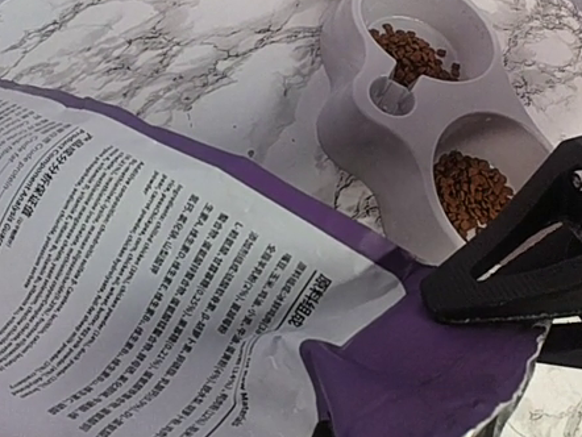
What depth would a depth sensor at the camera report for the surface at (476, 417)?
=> about 7.7 centimetres
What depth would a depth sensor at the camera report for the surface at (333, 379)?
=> about 9.9 centimetres
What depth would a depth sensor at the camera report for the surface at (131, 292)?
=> about 12.4 centimetres
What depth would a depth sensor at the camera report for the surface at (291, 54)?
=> about 35.8 centimetres
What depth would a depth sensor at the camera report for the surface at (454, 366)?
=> about 10.1 centimetres
